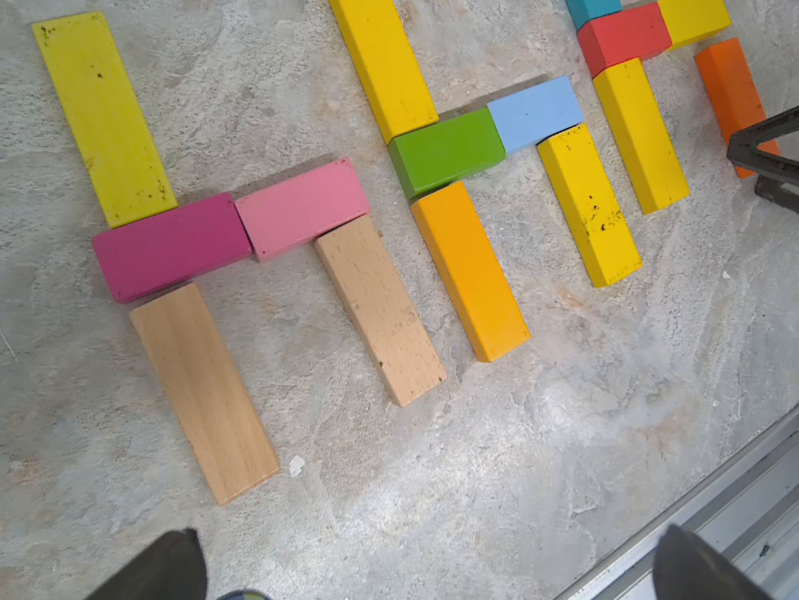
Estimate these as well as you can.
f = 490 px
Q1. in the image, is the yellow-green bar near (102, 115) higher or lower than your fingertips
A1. Higher

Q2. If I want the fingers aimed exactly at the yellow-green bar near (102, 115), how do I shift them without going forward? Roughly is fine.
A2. Left: 15 centimetres and up: 5 centimetres

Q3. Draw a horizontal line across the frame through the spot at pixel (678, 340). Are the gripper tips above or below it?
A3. Below

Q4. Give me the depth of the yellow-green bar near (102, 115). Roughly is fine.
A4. 22 centimetres

